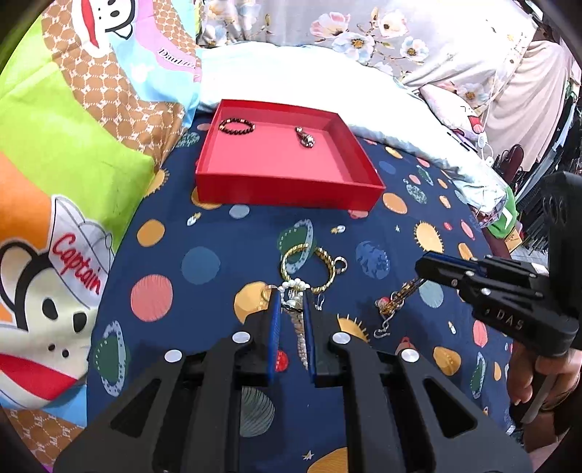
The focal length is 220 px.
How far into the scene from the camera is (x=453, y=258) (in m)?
0.154

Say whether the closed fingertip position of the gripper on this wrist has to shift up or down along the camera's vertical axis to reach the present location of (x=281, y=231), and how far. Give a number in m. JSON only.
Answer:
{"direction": "up", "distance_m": 0.041}

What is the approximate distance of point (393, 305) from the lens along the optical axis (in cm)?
23.4

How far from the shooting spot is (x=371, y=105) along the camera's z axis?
575 mm

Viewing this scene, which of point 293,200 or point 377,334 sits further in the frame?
point 293,200

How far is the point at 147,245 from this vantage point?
0.215 metres

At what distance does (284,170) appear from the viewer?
0.333 meters

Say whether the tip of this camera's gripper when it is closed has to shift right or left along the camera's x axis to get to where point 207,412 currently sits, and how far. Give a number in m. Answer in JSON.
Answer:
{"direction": "left", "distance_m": 0.022}

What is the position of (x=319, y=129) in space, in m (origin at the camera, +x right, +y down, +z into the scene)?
(0.062, -0.232, 0.444)

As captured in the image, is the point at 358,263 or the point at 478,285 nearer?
the point at 478,285

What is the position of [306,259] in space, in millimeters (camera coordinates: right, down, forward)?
(17, 26, 251)

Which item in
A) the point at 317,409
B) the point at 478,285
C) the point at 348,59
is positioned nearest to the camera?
the point at 478,285

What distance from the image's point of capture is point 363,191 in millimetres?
281

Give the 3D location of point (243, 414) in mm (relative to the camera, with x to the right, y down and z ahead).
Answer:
(-40, 153, 145)

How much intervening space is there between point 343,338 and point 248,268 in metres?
0.164

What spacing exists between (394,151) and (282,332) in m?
0.489

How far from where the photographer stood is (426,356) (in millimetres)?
206

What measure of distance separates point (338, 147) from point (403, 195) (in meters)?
0.157

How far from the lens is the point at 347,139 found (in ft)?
1.240

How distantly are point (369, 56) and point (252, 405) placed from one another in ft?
4.647

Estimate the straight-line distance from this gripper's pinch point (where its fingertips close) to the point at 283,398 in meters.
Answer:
0.113

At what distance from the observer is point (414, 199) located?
0.376 metres

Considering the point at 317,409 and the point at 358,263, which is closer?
the point at 317,409

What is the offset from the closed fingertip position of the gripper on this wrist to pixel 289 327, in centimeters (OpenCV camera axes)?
(-0.1, 5.2, 7.2)

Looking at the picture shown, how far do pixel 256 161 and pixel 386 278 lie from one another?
0.831ft

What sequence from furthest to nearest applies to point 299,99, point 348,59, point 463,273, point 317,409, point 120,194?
point 348,59, point 299,99, point 120,194, point 317,409, point 463,273

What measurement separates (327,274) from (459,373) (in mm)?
241
